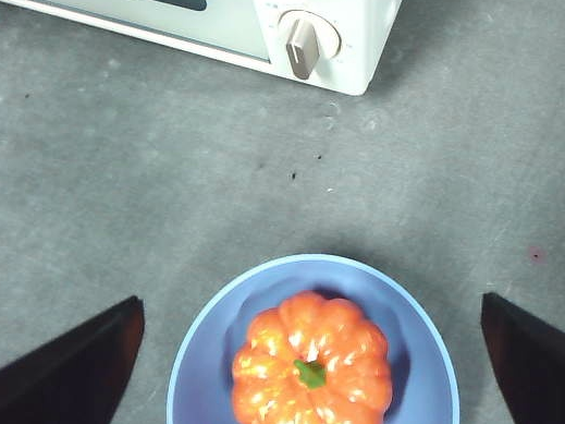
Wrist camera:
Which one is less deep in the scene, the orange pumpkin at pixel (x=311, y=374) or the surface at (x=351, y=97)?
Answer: The orange pumpkin at pixel (x=311, y=374).
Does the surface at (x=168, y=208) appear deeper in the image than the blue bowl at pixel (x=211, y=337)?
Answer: Yes.
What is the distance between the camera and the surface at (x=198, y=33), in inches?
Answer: 12.6 in.
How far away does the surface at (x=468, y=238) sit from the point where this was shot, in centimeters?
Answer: 29.7 cm.
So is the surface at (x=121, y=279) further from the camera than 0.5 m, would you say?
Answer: No.
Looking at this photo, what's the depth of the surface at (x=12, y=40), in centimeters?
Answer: 40.0 cm.
